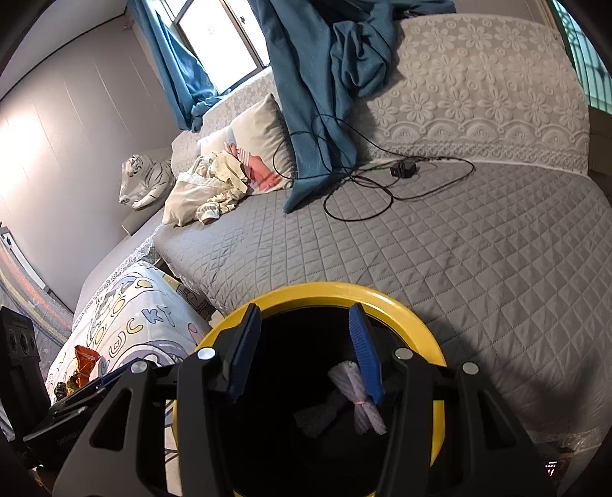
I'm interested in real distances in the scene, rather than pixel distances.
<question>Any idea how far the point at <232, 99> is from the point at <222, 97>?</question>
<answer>approx 0.420m</answer>
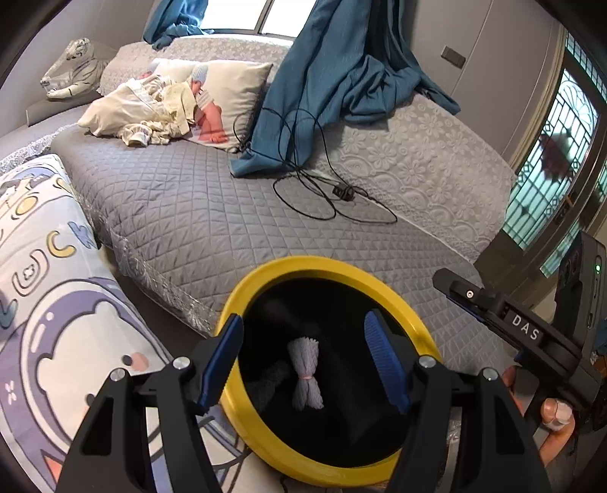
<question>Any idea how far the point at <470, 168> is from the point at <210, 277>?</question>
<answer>approx 0.912m</answer>
